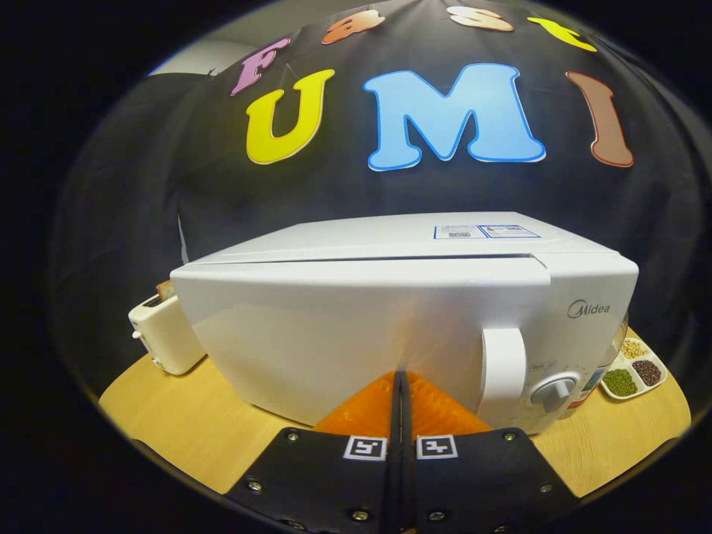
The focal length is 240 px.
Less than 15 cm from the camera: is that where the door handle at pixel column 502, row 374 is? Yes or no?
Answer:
Yes.
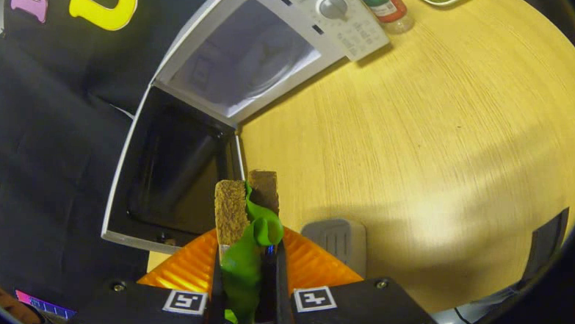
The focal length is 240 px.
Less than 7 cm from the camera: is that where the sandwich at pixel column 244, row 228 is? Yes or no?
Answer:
No.
